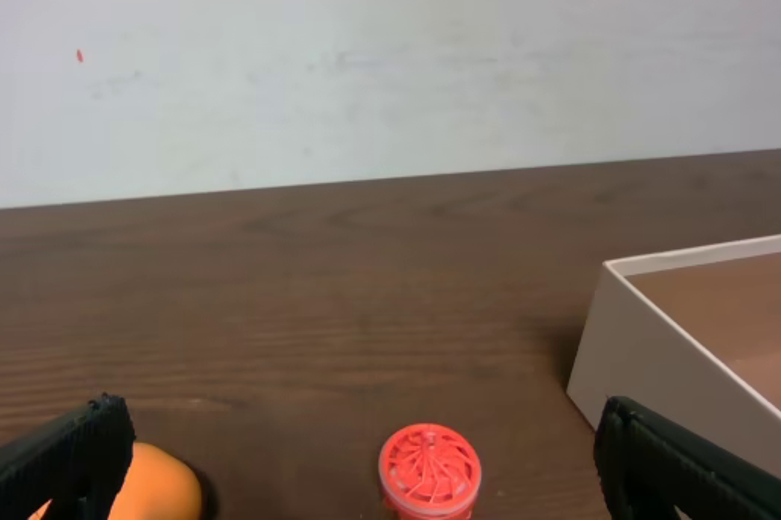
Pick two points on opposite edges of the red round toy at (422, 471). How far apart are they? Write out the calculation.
Real size ~ 5.0 cm
Edge pixels: (380, 471), (480, 471)
Apparent size = 480 - 380 = 100 px
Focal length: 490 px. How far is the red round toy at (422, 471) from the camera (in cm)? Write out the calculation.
Distance = focal length * real size / apparent size = 490 * 5.0 / 100 = 24.5 cm
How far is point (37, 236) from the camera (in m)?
0.521
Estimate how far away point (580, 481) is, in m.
0.267
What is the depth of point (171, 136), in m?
0.564
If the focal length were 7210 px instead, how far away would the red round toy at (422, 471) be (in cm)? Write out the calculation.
Distance = focal length * real size / apparent size = 7210 * 5.0 / 100 = 360.5 cm
